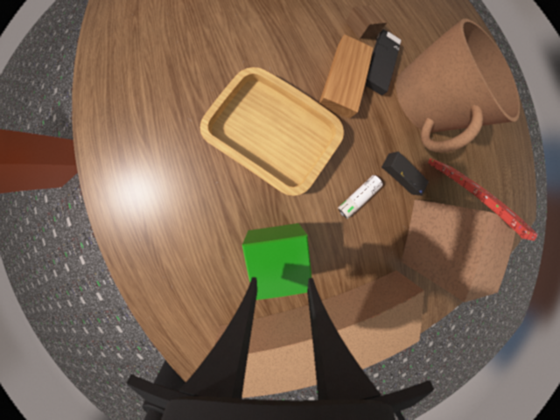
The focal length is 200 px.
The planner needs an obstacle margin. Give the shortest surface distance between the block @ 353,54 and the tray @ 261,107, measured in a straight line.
0.8 centimeters
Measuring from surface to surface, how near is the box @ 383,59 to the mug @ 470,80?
1.2 centimeters
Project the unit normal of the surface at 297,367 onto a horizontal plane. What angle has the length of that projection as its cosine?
90°
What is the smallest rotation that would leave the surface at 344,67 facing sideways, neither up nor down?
90°
